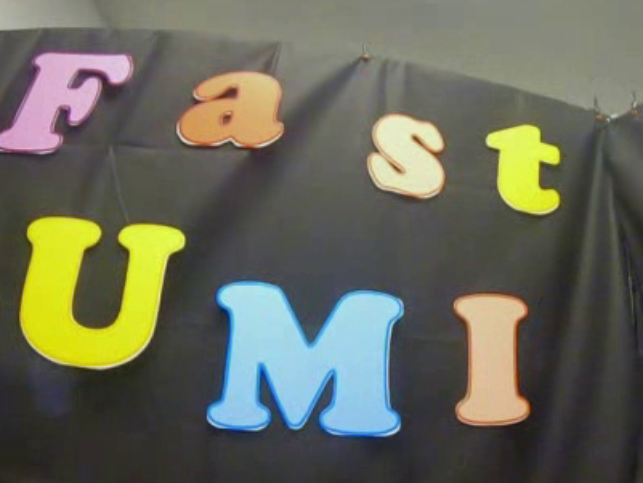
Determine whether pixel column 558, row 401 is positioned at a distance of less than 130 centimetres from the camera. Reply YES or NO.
YES
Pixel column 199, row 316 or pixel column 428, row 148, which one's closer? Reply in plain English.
Between pixel column 428, row 148 and pixel column 199, row 316, the one closer to the camera is pixel column 199, row 316.
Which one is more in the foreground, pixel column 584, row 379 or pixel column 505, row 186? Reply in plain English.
For pixel column 584, row 379 versus pixel column 505, row 186, closer to the camera is pixel column 584, row 379.
